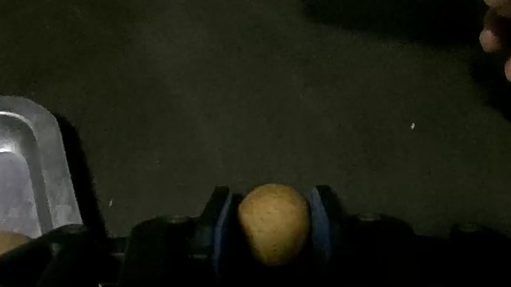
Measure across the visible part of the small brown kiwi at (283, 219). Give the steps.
Actual size ≈ 1.9 cm
Edge pixels: (245, 236), (308, 209)
Size in the image = √((308 - 245)² + (236 - 209)²) = 69 px
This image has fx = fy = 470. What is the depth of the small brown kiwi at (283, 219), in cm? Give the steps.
Distance from the camera = focal length × actual size / size in the image = 470 × 1.9 / 69 = 12.9 cm
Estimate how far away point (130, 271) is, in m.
0.079
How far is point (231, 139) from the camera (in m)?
0.196
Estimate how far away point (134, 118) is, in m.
0.202
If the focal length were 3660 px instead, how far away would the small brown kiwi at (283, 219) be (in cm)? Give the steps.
Distance from the camera = focal length × actual size / size in the image = 3660 × 1.9 / 69 = 100.8 cm
